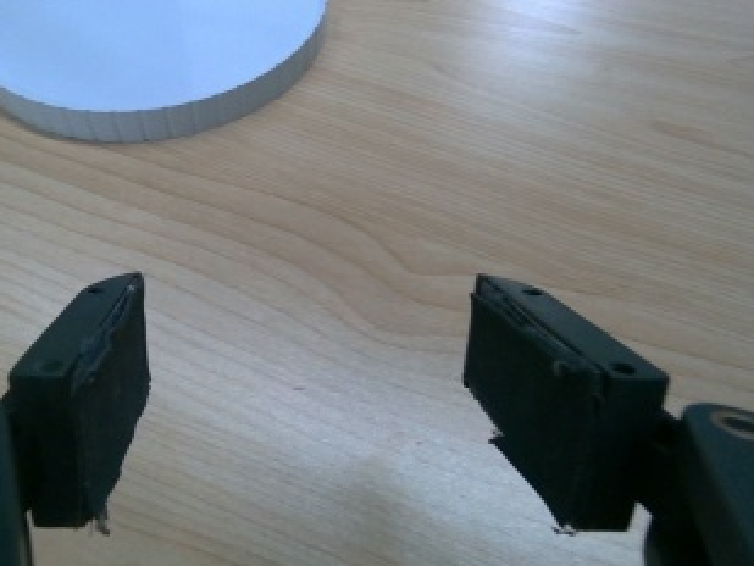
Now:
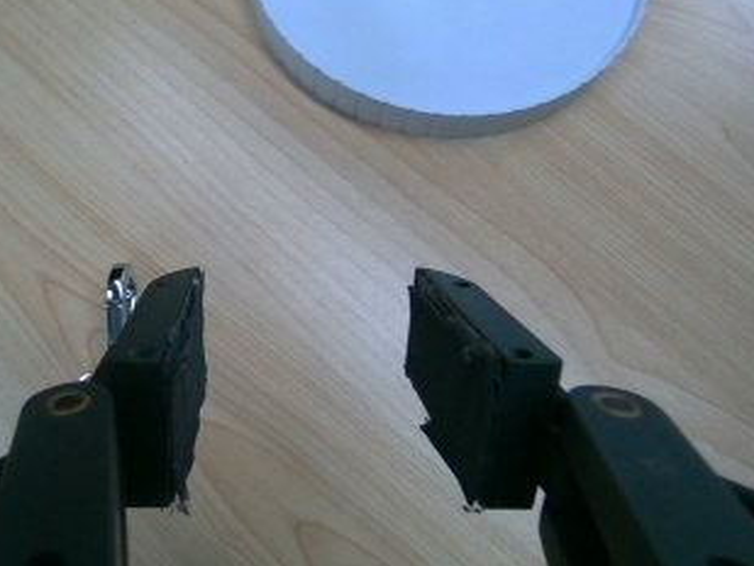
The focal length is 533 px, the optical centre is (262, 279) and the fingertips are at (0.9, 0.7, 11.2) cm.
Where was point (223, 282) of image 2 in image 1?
out of view
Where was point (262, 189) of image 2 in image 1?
[8, 227]
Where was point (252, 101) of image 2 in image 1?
out of view
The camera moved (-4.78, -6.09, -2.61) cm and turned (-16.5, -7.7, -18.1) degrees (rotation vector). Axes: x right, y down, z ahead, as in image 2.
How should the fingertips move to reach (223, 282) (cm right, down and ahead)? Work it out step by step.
Same point in image 1: out of view, so can't triangulate
Depth by eye ≈ 20.1 cm
Right of the camera = (x − centre x) × depth / focal length = (223 − 262) × 20.1 / 533 = -1.5 cm
Down from the camera = (y − centre y) × depth / focal length = (282 − 279) × 20.1 / 533 = 0.1 cm
From the fingertips = (right, down, depth) − fingertips = (-1.5, 0.1, 20.1) − (0.9, 0.7, 11.2) = (-2.4, -0.6, 8.9) cm
Between the fingers? no
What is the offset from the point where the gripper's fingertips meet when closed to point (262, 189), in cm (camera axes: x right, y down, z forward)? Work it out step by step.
Same point in image 1: (8, 227)
Lens distortion: small
Without the rotation = (8, 227) rotated by (16.5, 7.7, 18.1) degrees = (125, 1)
Parallax in y = 1 − 189 = -188 px
Pixels from centre = 1 − 279 = -278 px
Depth = (focal length × move down − pixels from centre × move ahead) / parallax = (533 × (-6.09) − (-278) × (-2.61)) / (-188) = (-3245.97 − 725.58) / (-188) = -3971.55 / (-188) = 21.1 cm
Right of the camera = (x − centre x) × depth / focal length = (262 − 262) × 21.1 / 533 = 0.0 cm
Down from the camera = (y − centre y) × depth / focal length = (189 − 279) × 21.1 / 533 = -3.6 cm
From the fingertips = (right, down, depth) − fingertips = (0.0, -3.6, 21.1) − (0.9, 0.7, 11.2) = (-0.9, -4.3, 9.9) cm
Between the fingers? no
